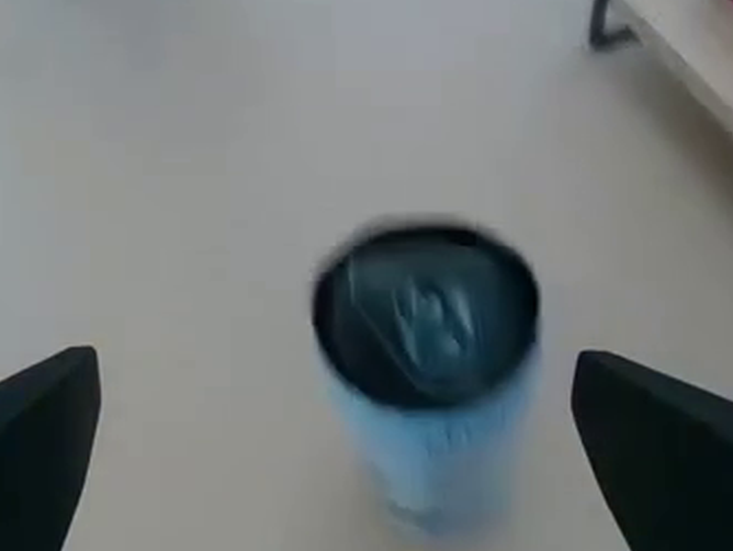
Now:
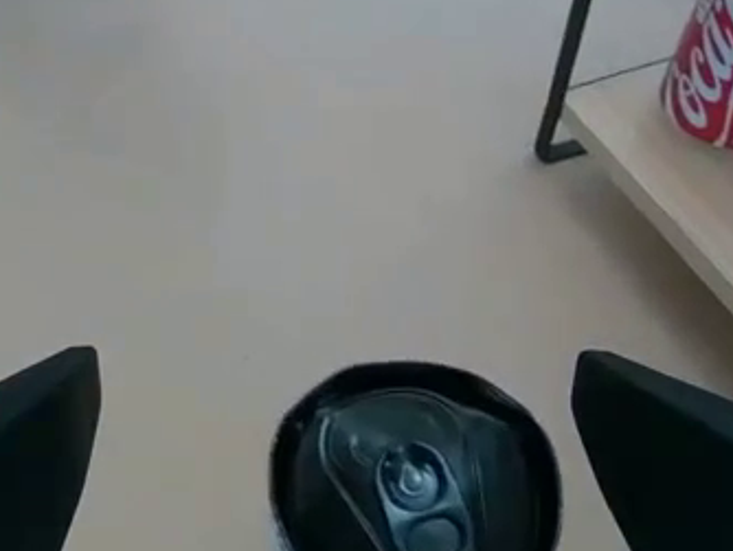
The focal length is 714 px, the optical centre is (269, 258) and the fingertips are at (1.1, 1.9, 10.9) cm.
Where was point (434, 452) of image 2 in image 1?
[439, 285]
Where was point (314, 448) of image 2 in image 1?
[346, 292]
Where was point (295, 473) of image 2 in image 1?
[334, 312]
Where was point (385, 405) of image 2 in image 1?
[401, 256]
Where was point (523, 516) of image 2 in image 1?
[510, 326]
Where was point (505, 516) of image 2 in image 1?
[497, 327]
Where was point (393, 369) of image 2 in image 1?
[409, 230]
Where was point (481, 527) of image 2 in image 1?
[476, 343]
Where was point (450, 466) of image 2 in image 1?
[452, 294]
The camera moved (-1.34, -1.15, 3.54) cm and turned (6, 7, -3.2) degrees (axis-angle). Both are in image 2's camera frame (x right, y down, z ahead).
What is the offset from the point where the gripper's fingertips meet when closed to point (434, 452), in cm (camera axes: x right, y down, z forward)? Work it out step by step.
Same point in image 1: (439, 285)
Lens distortion: small
Corrected for the turn = (439, 285) rotated by (-6, -7, 3.2) degrees = (346, 366)
Shift in x = 346 - 434 = -88 px
Pixels from centre = 346 - 269 = 77 px
Depth = (focal length * move right - pixels from centre * move ahead) / shift = (714 * (-1.34) - 77 * 3.54) / (-88) = (-956.76 - 272.58) / (-88) = -1229.34 / (-88) = 14.0 cm
Right of the camera = (x - centre x) * depth / focal length = (434 - 269) * 14.0 / 714 = 3.2 cm
Down from the camera = (y - centre y) * depth / focal length = (452 - 258) * 14.0 / 714 = 3.8 cm
From the fingertips = (right, down, depth) - fingertips = (3.2, 3.8, 14.0) - (1.1, 1.9, 10.9) = (2.1, 1.9, 3.1) cm
Between the fingers? no
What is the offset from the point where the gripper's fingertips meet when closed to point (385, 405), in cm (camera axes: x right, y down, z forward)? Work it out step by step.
Same point in image 1: (401, 256)
Lens distortion: small
Corrected for the turn = (401, 256) rotated by (-6, -7, 3.2) degrees = (311, 335)
Shift in x = 311 - 385 = -74 px
Pixels from centre = 311 - 269 = 42 px
Depth = (focal length * move right - pixels from centre * move ahead) / shift = (714 * (-1.34) - 42 * 3.54) / (-74) = (-956.76 - 148.68) / (-74) = -1105.44 / (-74) = 14.9 cm
Right of the camera = (x - centre x) * depth / focal length = (385 - 269) * 14.9 / 714 = 2.4 cm
Down from the camera = (y - centre y) * depth / focal length = (405 - 258) * 14.9 / 714 = 3.1 cm
From the fingertips = (right, down, depth) - fingertips = (2.4, 3.1, 14.9) - (1.1, 1.9, 10.9) = (1.3, 1.2, 4.0) cm
Between the fingers? no
